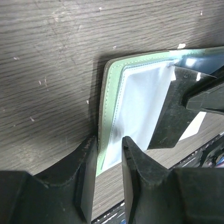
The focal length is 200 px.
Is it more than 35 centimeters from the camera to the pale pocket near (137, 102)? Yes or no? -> No.
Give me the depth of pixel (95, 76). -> Approx. 11.9 centimeters.
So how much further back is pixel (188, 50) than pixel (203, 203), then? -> Approx. 12.4 centimeters.
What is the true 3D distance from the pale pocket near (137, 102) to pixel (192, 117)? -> Approx. 7.3 centimeters.
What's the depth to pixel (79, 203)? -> Approx. 6.5 centimeters.
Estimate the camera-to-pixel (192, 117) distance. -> Approx. 19.3 centimeters.
